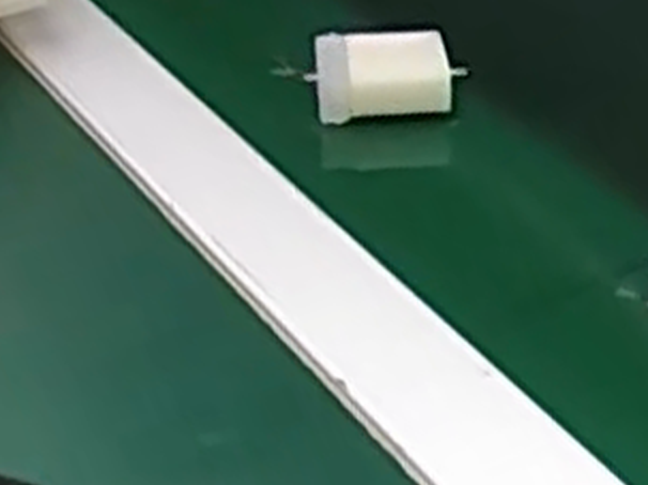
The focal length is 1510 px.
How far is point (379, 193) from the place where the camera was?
570mm

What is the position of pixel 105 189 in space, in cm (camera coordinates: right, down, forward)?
(-7.5, -1.8, 53.2)

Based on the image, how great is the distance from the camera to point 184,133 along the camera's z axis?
557mm

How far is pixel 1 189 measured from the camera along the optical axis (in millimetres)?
546

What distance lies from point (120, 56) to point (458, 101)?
130mm

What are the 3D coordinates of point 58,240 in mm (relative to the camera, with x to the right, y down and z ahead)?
(-91, -1, 530)

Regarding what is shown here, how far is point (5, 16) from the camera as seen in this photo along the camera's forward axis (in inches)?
22.19

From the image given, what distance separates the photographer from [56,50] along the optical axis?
0.580m

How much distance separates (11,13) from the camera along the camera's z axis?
566 mm

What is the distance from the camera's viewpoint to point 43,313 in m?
0.526

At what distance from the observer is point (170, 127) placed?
56.0 centimetres

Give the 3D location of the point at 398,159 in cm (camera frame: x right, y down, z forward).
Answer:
(2.8, -3.0, 55.2)

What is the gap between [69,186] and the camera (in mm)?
537
